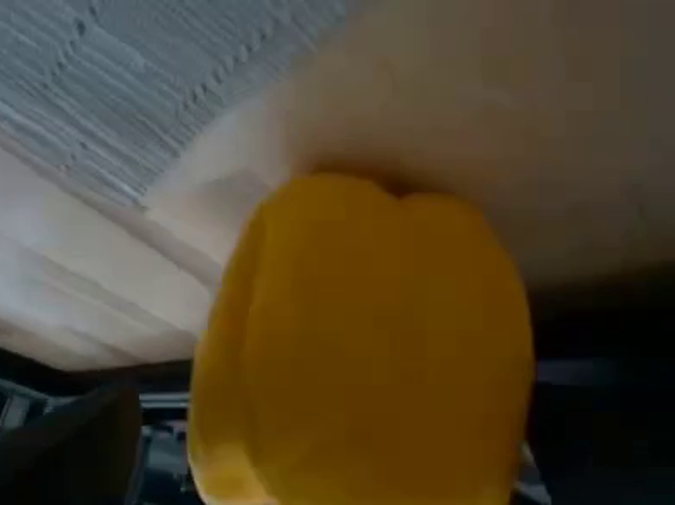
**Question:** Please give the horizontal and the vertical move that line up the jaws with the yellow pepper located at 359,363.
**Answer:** 0.002 meters to the right and 0.011 meters up

